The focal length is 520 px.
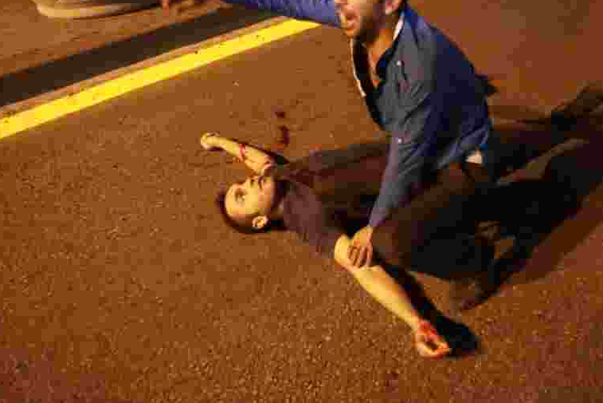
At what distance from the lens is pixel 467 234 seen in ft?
6.75

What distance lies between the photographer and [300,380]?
164 centimetres

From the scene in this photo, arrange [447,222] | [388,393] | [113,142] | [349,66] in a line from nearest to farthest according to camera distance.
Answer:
[388,393] → [447,222] → [113,142] → [349,66]

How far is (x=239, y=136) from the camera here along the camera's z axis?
276 centimetres

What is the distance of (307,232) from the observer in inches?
80.6

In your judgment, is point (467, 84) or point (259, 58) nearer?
point (467, 84)

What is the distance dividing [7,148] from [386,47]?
2.08 meters

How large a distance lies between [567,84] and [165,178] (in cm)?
241

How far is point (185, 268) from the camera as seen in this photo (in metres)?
2.04

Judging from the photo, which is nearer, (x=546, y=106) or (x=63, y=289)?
(x=63, y=289)

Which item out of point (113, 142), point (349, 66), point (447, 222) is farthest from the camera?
point (349, 66)

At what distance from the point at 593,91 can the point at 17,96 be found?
130 inches

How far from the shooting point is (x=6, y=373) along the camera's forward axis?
170 centimetres

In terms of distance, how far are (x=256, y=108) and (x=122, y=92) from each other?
865 mm

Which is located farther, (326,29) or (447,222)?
(326,29)

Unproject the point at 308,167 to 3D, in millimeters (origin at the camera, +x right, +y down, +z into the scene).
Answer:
(31, -150, 2286)

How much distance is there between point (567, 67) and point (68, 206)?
9.97 ft

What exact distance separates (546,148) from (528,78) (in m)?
0.83

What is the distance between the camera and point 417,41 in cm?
171

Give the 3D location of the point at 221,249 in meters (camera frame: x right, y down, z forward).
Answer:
(-0.32, 0.19, 2.12)

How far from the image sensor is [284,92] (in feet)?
10.4

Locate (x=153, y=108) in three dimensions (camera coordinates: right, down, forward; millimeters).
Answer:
(-853, -532, 2995)

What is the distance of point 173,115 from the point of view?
293 centimetres
